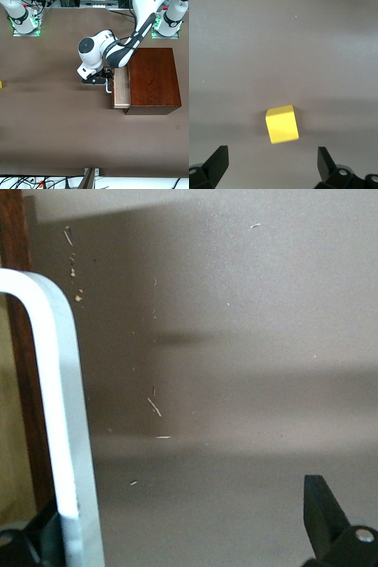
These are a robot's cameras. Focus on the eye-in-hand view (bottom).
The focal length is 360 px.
To face the handle seen at <60, 400> head-on, the hand should translate 3.8 cm to the left and 5.1 cm up.
